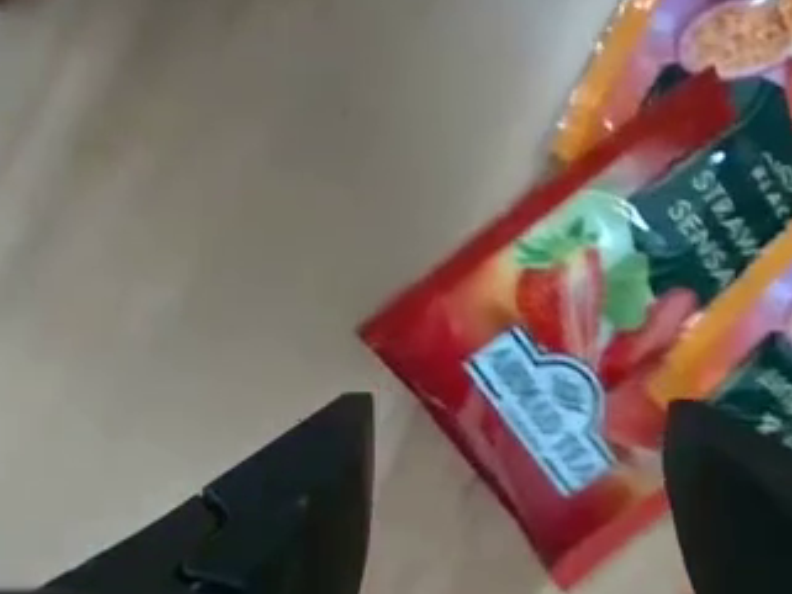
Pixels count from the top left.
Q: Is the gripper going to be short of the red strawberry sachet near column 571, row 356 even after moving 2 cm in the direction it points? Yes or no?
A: yes
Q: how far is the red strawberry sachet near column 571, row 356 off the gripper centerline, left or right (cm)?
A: 0.9 cm right
